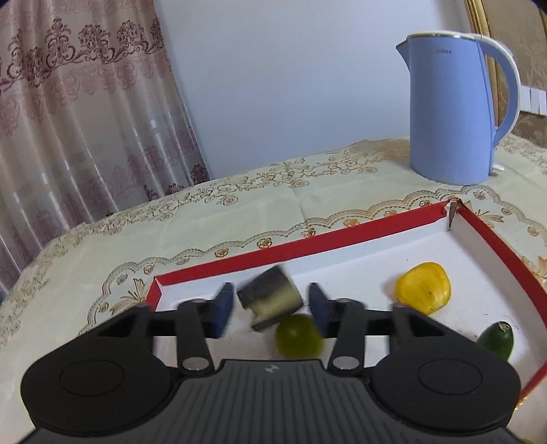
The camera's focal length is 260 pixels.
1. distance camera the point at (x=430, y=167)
Looks like 33.1 cm.
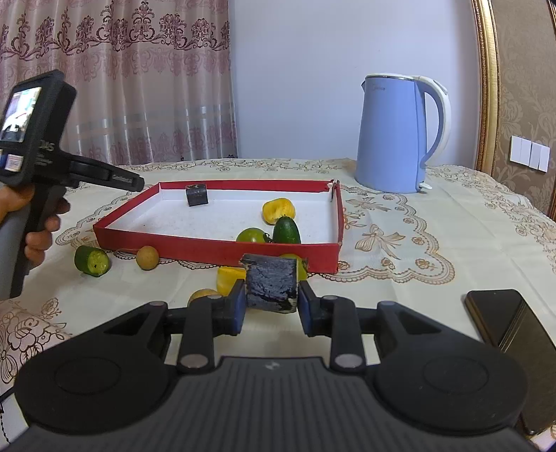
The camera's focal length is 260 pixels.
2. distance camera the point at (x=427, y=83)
Looks like 36.9 cm.
